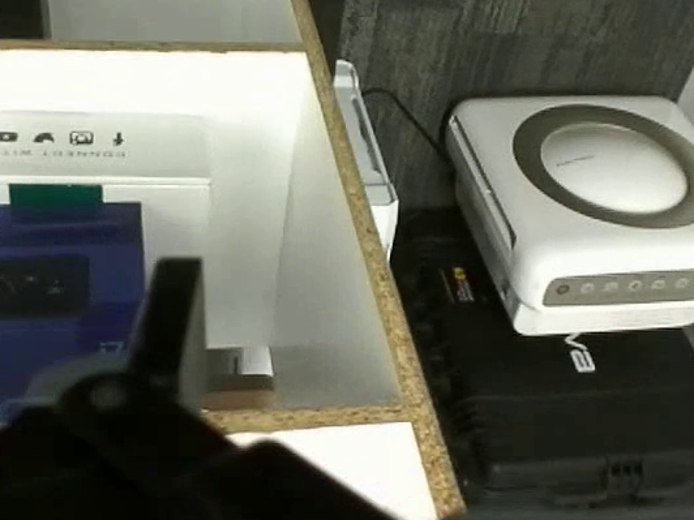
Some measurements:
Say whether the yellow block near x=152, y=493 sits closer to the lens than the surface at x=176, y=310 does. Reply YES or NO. Yellow block not found
How far away does the white appliance near x=611, y=181 sit from the point where this was shot? 1.6 m
